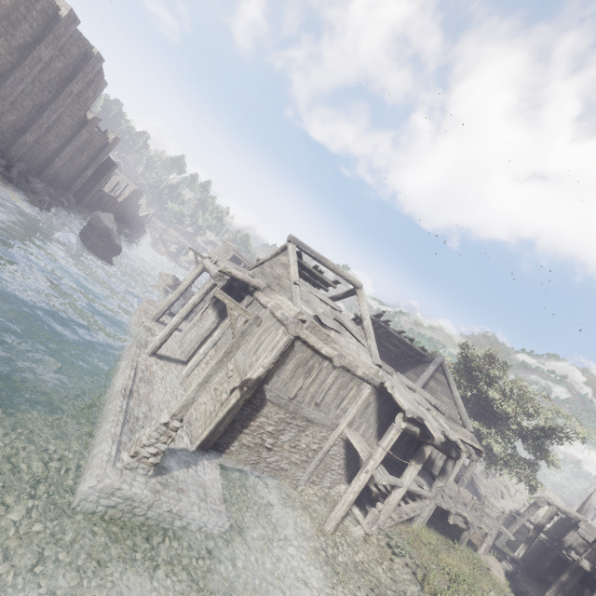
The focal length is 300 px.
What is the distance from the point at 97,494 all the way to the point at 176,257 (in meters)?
78.3

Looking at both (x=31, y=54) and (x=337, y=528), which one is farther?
(x=31, y=54)

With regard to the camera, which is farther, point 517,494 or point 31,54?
point 517,494

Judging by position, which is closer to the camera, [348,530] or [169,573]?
[169,573]

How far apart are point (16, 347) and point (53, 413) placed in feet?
10.6

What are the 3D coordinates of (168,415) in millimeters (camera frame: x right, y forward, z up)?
(-3460, 7938, -3138)

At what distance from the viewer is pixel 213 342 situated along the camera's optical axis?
1452cm

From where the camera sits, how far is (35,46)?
843 inches

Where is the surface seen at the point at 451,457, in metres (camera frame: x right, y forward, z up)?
(6.75, 13.13, -7.04)

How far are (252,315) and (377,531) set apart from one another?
34.8ft

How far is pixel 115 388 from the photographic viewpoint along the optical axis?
10.7 m

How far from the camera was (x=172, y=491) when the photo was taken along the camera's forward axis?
26.4 feet

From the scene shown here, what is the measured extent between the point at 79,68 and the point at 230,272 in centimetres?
2675

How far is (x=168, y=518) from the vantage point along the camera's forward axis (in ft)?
25.1

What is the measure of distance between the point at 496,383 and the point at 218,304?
69.2 ft

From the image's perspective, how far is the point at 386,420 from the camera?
46.0 ft

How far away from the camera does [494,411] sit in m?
22.9

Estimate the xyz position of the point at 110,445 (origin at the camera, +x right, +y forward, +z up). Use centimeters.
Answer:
(-488, 775, -384)

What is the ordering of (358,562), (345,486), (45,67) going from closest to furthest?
1. (358,562)
2. (345,486)
3. (45,67)

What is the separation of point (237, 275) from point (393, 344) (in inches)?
507

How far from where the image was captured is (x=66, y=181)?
34281mm

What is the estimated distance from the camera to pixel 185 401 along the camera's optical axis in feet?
26.1

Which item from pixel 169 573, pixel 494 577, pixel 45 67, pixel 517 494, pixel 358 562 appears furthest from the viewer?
pixel 517 494
